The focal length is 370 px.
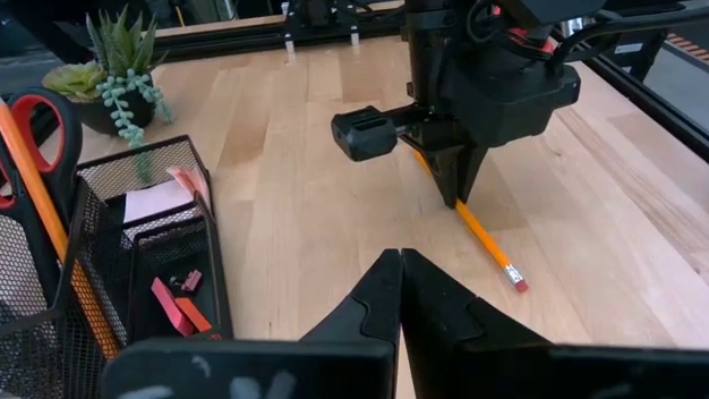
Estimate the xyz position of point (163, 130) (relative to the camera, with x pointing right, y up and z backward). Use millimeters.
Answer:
(-235, 85, -451)

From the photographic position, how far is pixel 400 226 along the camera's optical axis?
307 millimetres

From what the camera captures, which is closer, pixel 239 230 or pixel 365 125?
pixel 365 125

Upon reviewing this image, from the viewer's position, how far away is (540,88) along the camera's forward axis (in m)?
0.217

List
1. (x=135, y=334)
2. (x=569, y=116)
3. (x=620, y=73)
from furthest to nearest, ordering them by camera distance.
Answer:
(x=620, y=73) > (x=569, y=116) > (x=135, y=334)

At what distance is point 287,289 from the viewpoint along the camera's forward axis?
0.271 m

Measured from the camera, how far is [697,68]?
77.79 inches

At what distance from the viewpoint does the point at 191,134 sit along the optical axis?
0.440m

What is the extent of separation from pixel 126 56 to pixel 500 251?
1.453ft

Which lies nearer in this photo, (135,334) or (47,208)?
(47,208)

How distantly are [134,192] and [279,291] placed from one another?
194mm

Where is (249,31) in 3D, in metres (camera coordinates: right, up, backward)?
(-0.180, 0.290, -0.631)

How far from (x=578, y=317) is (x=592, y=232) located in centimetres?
8.2

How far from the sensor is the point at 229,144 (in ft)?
1.369

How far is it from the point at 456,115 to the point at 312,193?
0.157 m

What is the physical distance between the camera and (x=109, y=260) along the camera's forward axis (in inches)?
9.50

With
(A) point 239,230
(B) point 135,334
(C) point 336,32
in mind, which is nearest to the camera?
(B) point 135,334

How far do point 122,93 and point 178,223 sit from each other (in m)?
0.226

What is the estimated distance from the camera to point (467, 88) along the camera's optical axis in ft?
0.752

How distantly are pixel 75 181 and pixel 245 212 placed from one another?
0.136 m

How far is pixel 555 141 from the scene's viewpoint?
1.223 ft

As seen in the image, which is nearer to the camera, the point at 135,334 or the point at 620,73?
the point at 135,334

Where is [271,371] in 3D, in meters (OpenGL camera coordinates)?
(-0.008, -0.017, -0.035)
